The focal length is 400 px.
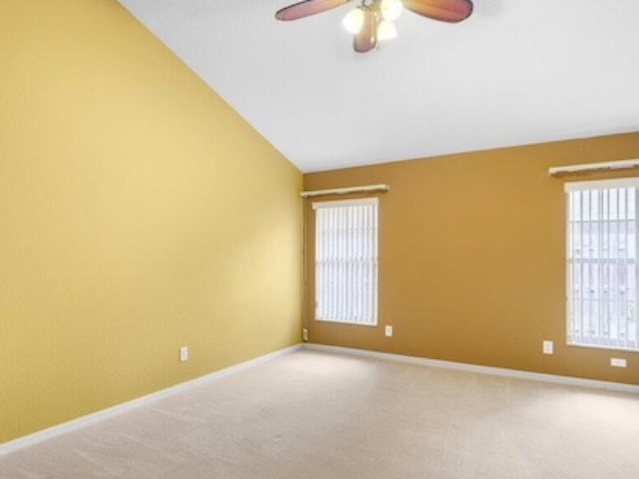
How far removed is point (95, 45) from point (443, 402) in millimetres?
3971

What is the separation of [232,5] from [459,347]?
389 cm

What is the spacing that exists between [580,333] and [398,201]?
228 cm

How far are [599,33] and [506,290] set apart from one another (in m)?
2.37

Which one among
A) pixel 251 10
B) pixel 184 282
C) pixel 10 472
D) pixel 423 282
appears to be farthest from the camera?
pixel 423 282

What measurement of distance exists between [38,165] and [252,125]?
92.4 inches

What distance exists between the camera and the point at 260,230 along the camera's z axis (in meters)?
4.64

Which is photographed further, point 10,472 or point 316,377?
point 316,377

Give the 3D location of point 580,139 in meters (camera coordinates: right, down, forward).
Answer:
(2.52, -0.96, 3.95)

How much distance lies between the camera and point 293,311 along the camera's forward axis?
518 cm

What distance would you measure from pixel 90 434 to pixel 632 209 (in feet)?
15.9

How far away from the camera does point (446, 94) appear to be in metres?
3.60

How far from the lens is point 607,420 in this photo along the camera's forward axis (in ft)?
9.92

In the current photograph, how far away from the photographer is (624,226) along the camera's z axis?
3748 mm

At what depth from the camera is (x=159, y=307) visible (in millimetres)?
3412

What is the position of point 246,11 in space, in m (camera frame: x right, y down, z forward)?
(-0.55, -1.69, 3.02)

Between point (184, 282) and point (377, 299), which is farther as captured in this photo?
point (377, 299)

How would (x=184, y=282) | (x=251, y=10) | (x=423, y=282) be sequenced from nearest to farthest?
(x=251, y=10)
(x=184, y=282)
(x=423, y=282)

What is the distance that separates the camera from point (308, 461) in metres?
2.36

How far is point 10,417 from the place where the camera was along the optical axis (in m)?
2.43

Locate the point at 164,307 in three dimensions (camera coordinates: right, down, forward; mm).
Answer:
(-1373, 601, 3452)

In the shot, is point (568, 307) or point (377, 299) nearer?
point (568, 307)

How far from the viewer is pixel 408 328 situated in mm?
4667
